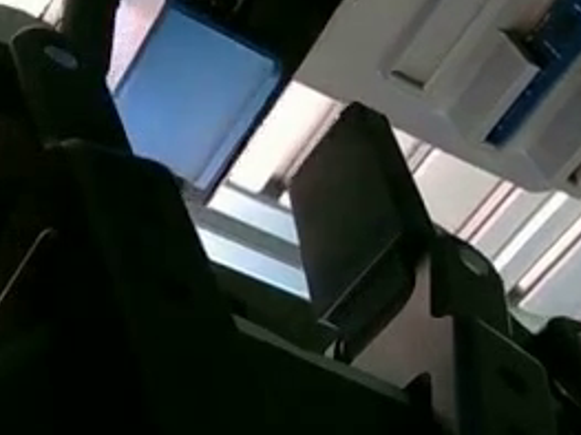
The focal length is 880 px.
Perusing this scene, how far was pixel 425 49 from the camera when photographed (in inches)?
11.76

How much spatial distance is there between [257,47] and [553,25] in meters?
0.187

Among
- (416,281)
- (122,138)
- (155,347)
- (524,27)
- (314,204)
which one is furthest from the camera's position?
(524,27)

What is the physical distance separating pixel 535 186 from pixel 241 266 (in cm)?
11.7

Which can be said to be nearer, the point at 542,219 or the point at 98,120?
the point at 98,120

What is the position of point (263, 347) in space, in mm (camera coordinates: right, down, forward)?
(-3, 13, 92)

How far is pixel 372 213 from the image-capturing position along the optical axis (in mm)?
139

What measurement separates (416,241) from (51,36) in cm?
5.9

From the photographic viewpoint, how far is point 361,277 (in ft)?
0.441

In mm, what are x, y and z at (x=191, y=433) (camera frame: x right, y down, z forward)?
(-8, 17, 69)

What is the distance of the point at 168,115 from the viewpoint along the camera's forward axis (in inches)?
5.53

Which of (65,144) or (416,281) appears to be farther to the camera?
(416,281)

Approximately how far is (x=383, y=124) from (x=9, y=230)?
77mm

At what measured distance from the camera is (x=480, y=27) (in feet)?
0.968

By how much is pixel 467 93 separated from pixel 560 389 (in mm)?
202

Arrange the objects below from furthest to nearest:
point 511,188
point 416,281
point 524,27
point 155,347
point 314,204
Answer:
1. point 511,188
2. point 524,27
3. point 314,204
4. point 416,281
5. point 155,347

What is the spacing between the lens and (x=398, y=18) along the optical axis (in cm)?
29.6

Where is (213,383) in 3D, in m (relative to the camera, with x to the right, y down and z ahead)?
(-0.007, 0.014, 0.075)

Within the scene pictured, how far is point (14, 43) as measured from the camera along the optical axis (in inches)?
4.35

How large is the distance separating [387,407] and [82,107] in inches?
1.94

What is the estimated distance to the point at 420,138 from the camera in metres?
0.329

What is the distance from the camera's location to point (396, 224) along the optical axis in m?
0.132
